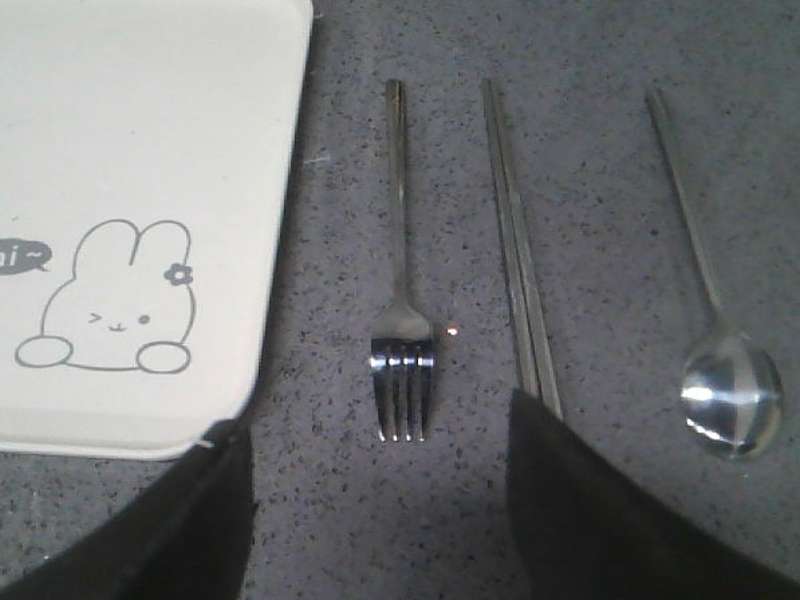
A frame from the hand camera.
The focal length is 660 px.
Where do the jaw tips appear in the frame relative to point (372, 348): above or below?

Below.

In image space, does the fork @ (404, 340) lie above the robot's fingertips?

Yes.

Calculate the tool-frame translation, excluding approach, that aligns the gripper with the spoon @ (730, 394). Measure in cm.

13cm to the right and 6cm down.

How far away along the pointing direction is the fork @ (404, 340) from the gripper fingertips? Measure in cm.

13cm.

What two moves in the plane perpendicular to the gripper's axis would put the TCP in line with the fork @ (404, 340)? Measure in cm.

1cm to the right and 4cm down.

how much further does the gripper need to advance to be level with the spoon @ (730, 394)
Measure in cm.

12cm.

